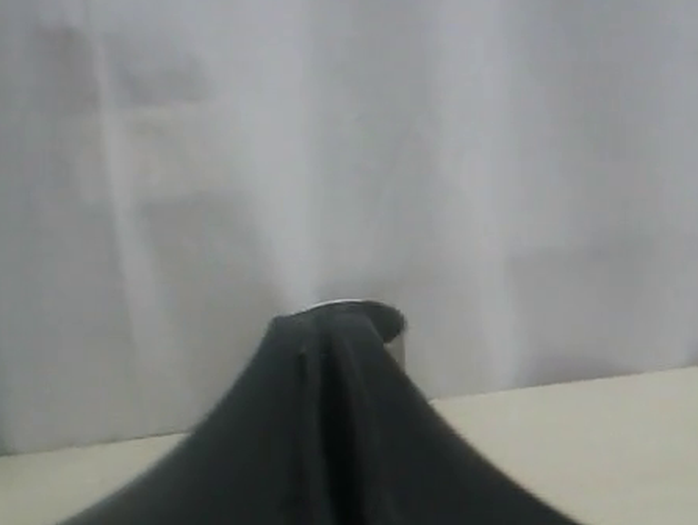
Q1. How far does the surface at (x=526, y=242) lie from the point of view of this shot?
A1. Close to 68.2 cm.

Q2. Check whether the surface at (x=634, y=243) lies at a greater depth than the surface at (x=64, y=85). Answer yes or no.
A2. Yes

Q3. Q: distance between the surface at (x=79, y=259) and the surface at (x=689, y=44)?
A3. Roughly 53.8 cm.

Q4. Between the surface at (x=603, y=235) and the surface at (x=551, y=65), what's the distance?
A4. It's about 16.0 cm.

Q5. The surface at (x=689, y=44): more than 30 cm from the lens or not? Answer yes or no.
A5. Yes

